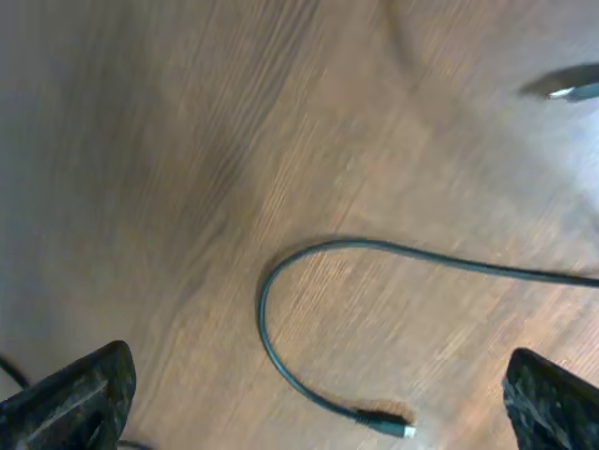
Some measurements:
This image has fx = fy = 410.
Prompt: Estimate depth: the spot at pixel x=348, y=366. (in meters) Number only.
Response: 0.310

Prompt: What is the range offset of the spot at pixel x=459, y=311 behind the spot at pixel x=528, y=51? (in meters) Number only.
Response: 0.051

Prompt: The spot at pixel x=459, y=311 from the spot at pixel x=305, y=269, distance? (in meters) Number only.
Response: 0.112

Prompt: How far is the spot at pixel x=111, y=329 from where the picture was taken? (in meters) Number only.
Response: 0.379

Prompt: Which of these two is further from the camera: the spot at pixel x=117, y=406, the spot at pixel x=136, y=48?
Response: spot at pixel x=136, y=48

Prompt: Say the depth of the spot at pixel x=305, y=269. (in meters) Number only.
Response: 0.300

